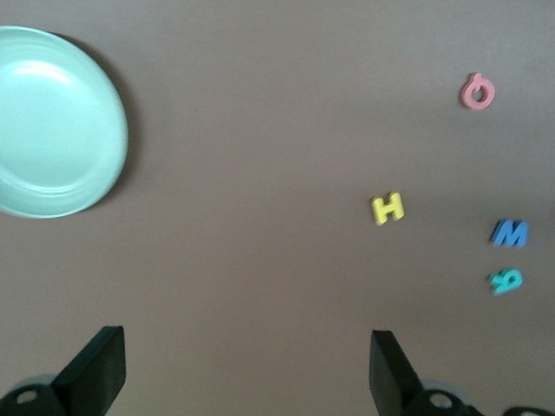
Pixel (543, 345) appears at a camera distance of 22.3in.
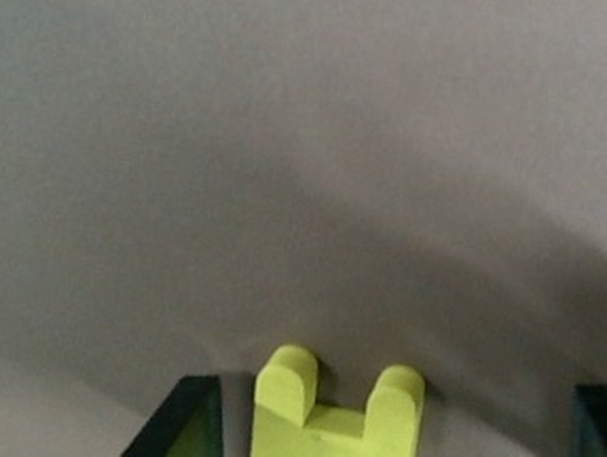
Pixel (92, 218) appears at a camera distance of 6.1in.
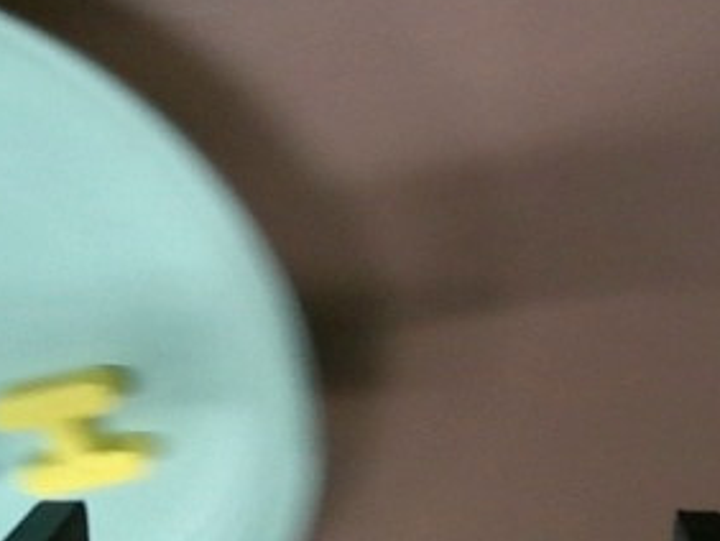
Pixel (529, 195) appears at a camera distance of 8.5in.
